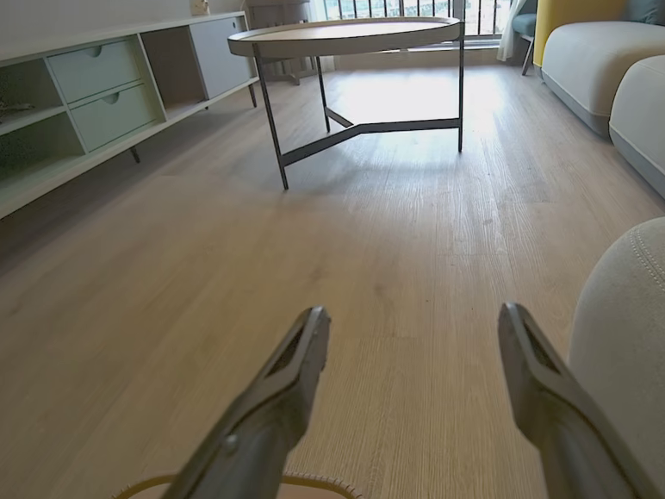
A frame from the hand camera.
What's the range from the camera to pixel (128, 258)? Roughly is fine. Answer: The distance from the camera to pixel (128, 258) comes out to 124 centimetres.
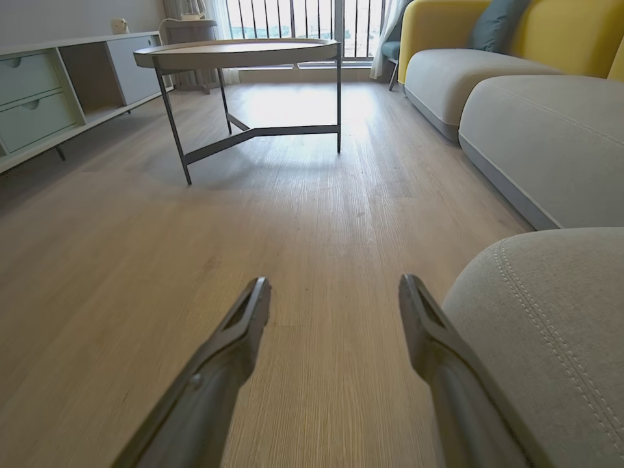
What's the range from the camera to the grey double-seamed cloth seat at pixel (598, 345)? Roughly is fine. Answer: The distance from the camera to the grey double-seamed cloth seat at pixel (598, 345) comes out to 21 centimetres.
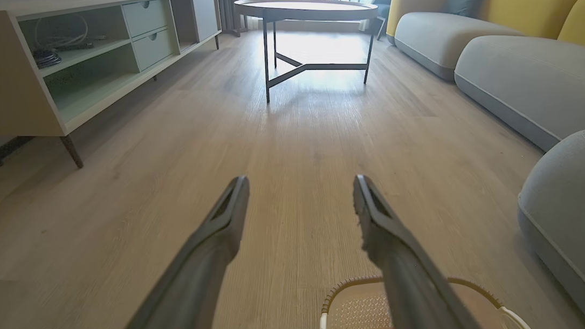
What's the range from the camera to the long low cabinet at pixel (72, 56)? Roughly is fine. Answer: The distance from the camera to the long low cabinet at pixel (72, 56) comes out to 92 centimetres.
